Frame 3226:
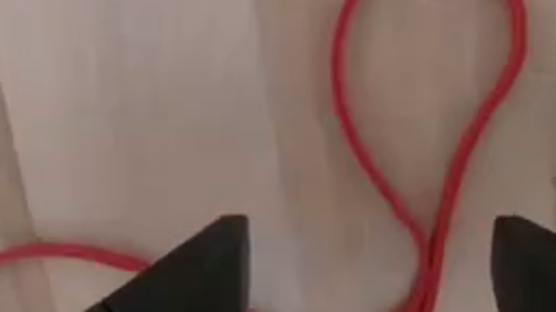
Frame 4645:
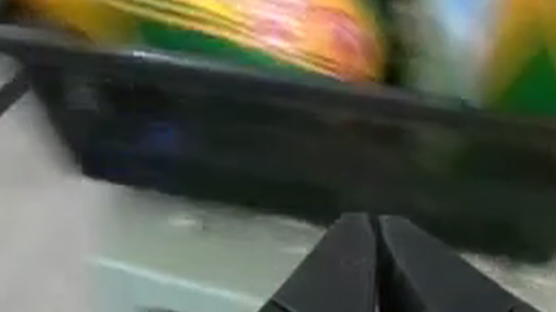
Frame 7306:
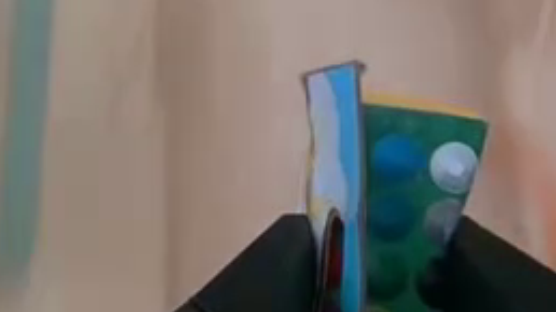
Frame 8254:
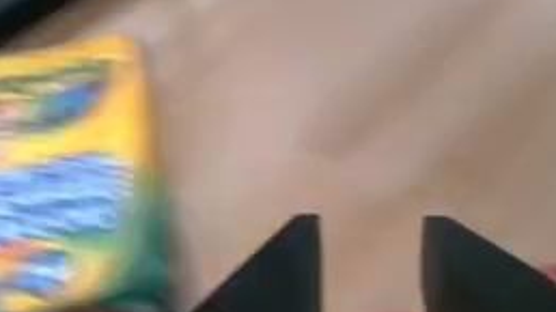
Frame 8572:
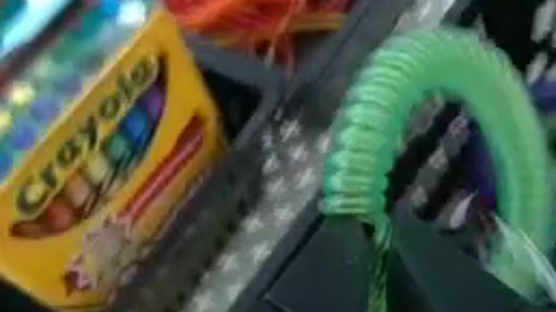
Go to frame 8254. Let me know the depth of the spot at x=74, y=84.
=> 23.3 cm.
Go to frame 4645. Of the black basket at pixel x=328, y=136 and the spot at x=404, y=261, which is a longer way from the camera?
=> The black basket at pixel x=328, y=136.
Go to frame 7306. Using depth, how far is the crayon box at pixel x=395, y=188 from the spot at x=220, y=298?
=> 2.8 cm.
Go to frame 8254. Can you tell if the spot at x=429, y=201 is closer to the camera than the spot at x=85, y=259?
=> No.
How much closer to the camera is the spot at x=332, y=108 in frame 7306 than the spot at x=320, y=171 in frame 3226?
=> 2.3 cm.
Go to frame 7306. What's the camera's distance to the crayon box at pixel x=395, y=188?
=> 9.2 cm.
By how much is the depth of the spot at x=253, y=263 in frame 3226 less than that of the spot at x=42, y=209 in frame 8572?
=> 5.0 cm.
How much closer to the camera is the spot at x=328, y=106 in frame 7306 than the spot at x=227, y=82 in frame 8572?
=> 12.4 cm.
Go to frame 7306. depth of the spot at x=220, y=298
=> 7.8 cm.
